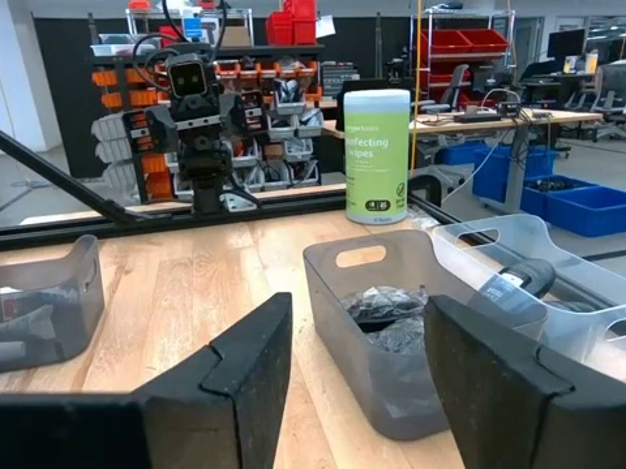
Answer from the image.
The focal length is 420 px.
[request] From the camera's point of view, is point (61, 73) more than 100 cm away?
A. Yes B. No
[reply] A
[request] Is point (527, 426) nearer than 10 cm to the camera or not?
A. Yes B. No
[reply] A
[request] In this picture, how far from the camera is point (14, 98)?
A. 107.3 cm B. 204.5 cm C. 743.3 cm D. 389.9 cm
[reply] D
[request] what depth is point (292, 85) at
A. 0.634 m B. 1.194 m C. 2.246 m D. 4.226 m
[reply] C
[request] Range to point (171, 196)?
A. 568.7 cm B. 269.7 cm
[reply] B
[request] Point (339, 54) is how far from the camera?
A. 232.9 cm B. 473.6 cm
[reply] B
